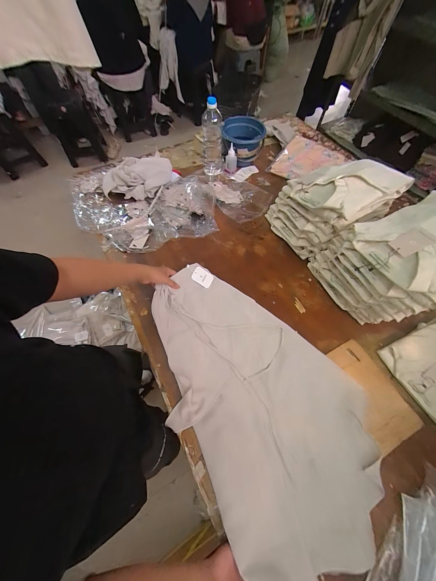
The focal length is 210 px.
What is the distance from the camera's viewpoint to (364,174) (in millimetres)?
614

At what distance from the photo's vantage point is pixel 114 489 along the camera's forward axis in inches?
13.80

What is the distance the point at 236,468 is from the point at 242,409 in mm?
115

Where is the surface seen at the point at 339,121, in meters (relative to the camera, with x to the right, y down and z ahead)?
(1.110, -1.548, 1.954)

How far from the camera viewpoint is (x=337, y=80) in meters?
1.687

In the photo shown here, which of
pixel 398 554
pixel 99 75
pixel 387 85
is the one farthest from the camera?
pixel 99 75

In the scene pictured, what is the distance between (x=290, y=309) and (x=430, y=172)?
180.0 centimetres

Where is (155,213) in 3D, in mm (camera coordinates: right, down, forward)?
(-243, -300, 833)

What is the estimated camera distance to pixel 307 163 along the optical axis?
971 millimetres

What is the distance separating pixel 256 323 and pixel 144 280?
1.151ft

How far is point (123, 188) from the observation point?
33.70 inches

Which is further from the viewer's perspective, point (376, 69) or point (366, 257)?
point (376, 69)

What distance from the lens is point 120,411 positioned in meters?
0.428

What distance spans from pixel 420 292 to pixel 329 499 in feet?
1.611

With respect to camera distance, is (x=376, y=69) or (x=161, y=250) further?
(x=376, y=69)

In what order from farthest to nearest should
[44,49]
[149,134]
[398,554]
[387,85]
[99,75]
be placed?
[149,134], [99,75], [387,85], [44,49], [398,554]

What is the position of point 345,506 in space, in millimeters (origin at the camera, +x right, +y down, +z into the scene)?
(276, 469, 463)

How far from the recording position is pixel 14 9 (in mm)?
471

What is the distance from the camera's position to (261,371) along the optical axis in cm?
57.9

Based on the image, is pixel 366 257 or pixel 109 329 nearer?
pixel 366 257

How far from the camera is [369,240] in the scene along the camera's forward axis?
52.1 cm

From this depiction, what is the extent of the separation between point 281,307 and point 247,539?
53.4 cm

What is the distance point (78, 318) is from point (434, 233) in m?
1.519
